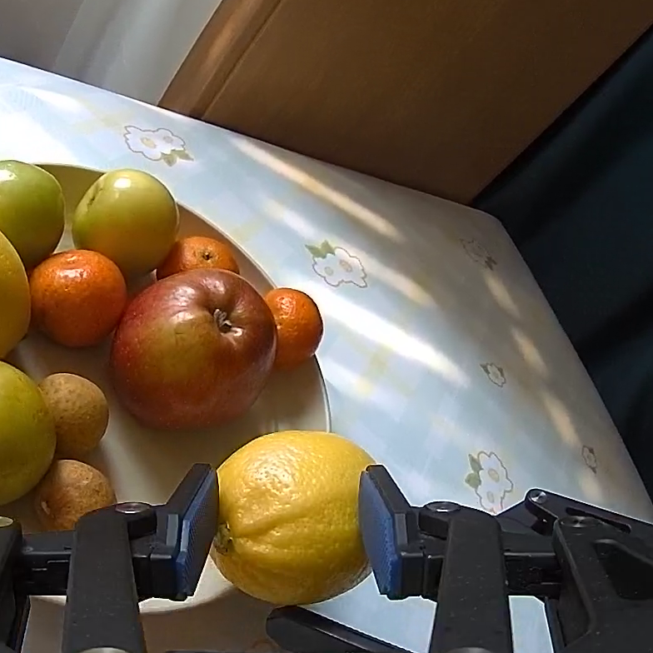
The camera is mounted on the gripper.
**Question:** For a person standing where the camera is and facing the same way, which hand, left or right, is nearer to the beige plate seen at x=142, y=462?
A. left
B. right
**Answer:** A

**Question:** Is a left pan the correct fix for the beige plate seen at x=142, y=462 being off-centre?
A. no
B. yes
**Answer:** B

